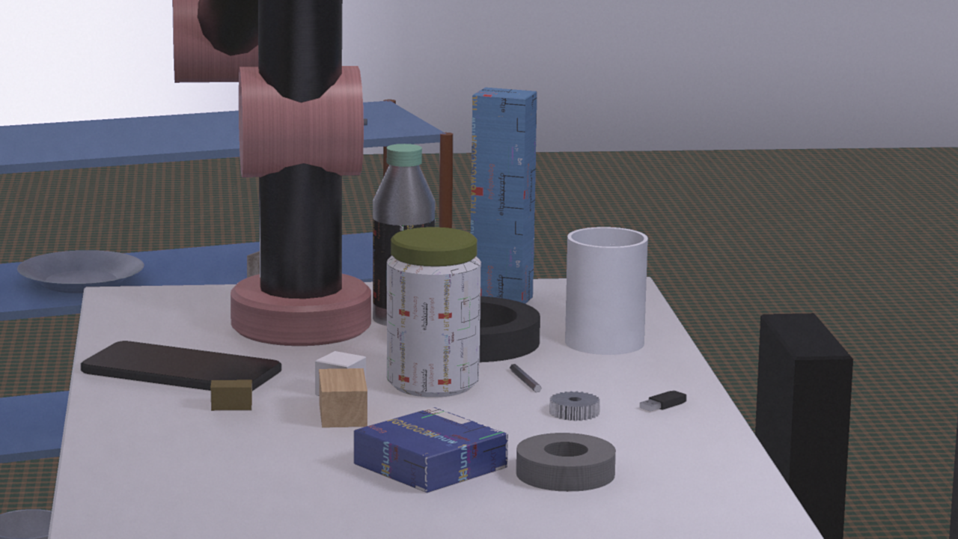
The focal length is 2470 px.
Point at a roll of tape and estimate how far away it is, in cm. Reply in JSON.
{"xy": [566, 462], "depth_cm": 174.6}
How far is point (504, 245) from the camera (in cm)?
217.1
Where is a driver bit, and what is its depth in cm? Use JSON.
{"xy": [525, 378], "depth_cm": 197.3}
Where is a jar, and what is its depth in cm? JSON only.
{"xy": [433, 312], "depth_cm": 191.5}
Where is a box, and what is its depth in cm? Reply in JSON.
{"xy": [430, 449], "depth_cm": 174.4}
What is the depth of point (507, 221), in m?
2.164
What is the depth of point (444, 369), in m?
1.929
